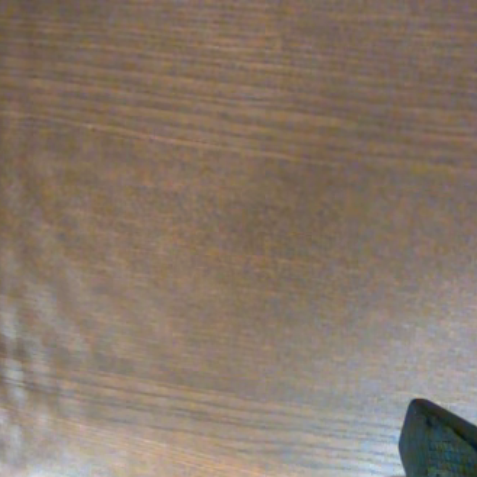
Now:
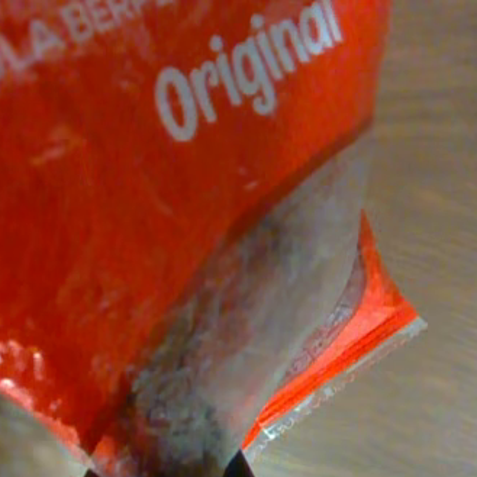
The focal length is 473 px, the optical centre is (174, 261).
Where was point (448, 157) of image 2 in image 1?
[454, 191]
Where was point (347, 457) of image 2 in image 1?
[347, 402]
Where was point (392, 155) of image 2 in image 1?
[417, 184]
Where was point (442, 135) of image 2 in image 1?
[453, 176]
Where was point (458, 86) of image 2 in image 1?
[469, 145]
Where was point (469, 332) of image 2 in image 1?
[448, 311]
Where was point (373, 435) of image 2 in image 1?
[370, 384]
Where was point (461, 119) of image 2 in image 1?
[467, 167]
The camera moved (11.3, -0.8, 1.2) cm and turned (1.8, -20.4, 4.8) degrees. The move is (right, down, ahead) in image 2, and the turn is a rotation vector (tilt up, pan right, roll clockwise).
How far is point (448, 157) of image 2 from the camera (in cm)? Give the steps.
Match in image 1: (454, 191)
Lens distortion: small
Without the rotation = (454, 191) rotated by (-1.8, 20.4, -4.8) degrees = (745, 144)
Parallax in x = 745 − 448 = 297 px
Pixels from centre = 745 − 174 = 571 px
Depth = (focal length × move right − pixels from centre × move ahead) / parallax = (473 × 11.3 − 571 × 1.2) / 297 = (5344.9 − 685.2) / 297 = 4659.7 / 297 = 15.7 cm
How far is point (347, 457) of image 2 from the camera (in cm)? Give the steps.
Match in image 1: (347, 402)
Lens distortion: small
Without the rotation = (347, 402) rotated by (-1.8, 20.4, -4.8) degrees = (598, 428)
Parallax in x = 598 − 347 = 251 px
Pixels from centre = 598 − 174 = 424 px
Depth = (focal length × move right − pixels from centre × move ahead) / parallax = (473 × 11.3 − 424 × 1.2) / 251 = (5344.9 − 508.8) / 251 = 4836.1 / 251 = 19.3 cm
